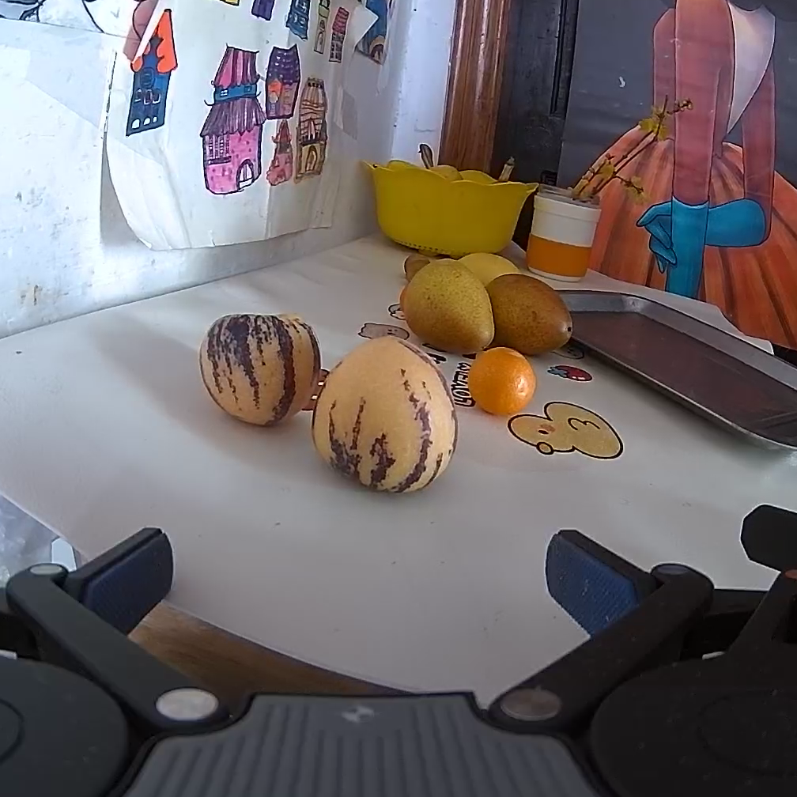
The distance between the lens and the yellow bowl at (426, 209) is 0.624 m.
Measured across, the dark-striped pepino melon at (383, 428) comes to 0.050 m.
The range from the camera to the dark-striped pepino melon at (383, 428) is 0.192 m.
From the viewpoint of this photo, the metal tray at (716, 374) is 0.395 m away.
